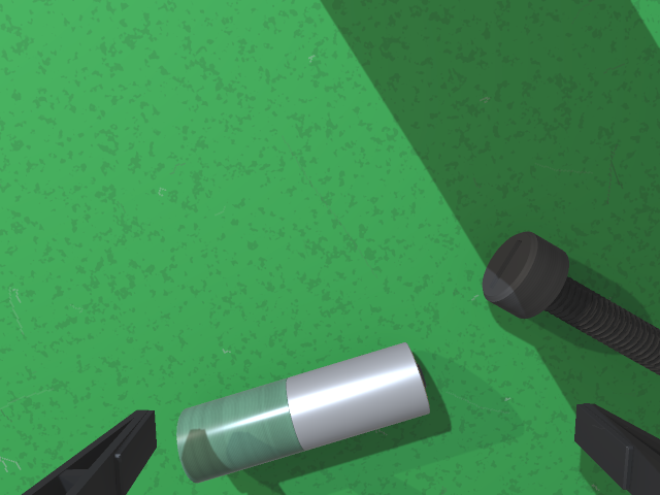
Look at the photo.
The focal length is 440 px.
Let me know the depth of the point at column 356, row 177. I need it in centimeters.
13.3
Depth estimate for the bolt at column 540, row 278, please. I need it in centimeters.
11.5
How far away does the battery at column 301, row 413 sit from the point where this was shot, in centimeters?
12.1
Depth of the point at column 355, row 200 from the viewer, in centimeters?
13.4
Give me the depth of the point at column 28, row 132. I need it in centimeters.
12.8
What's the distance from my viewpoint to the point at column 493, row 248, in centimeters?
13.7
